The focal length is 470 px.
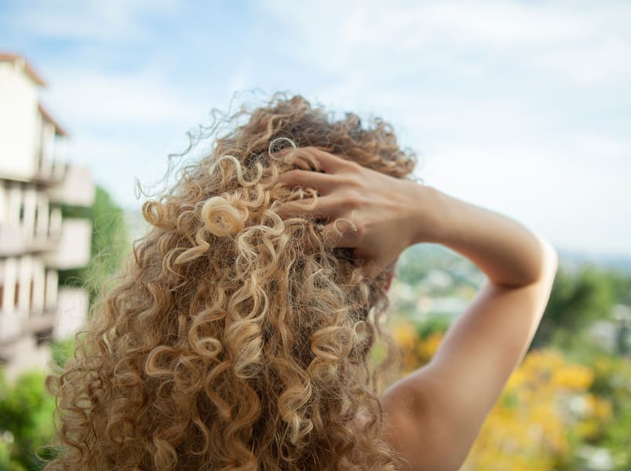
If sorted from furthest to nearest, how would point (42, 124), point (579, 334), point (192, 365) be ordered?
point (579, 334) → point (42, 124) → point (192, 365)

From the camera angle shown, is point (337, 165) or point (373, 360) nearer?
point (337, 165)

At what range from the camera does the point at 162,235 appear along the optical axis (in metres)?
0.57

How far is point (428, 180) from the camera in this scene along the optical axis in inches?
34.2

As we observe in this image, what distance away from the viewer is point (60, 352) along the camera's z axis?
86 centimetres

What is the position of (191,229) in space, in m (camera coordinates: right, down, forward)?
(-0.14, -0.01, 0.55)

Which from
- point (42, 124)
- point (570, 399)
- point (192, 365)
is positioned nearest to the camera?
point (192, 365)

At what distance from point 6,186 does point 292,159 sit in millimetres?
2230

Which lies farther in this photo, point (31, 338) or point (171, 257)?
point (31, 338)

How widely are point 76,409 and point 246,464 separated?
26 cm

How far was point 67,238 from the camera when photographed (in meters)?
2.93

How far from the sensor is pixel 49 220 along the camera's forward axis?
2750 mm

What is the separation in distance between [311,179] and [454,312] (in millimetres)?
4083

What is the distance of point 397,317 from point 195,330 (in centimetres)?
379

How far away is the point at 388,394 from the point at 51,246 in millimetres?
2636

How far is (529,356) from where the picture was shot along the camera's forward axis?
348 cm

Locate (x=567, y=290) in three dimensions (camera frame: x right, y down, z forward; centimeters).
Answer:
(290, 63, 544)

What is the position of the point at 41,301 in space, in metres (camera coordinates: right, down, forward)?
(-1.58, 0.38, 2.73)

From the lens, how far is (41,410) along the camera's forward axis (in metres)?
2.53

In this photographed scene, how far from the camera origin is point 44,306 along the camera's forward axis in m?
2.73

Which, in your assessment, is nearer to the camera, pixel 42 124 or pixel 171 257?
pixel 171 257

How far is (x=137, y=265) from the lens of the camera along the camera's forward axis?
1.97ft

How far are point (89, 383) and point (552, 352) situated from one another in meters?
4.29
